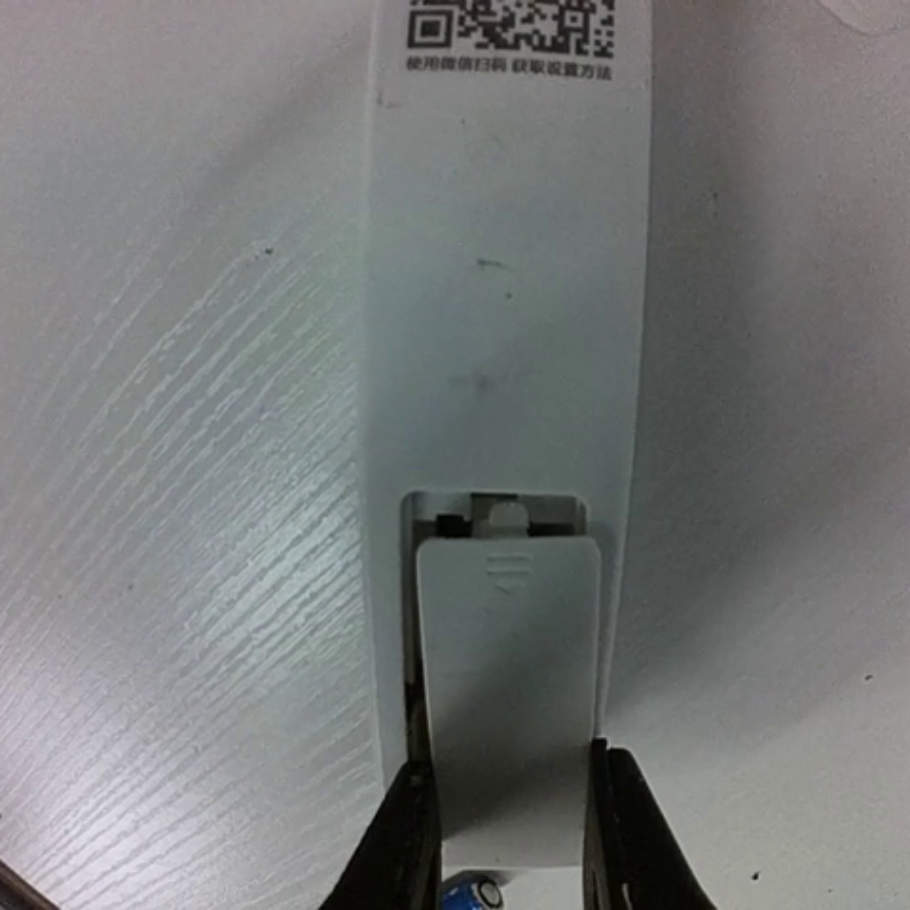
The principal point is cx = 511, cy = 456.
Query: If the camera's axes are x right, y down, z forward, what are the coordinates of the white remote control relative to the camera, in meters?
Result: (-0.001, -0.025, 0.075)
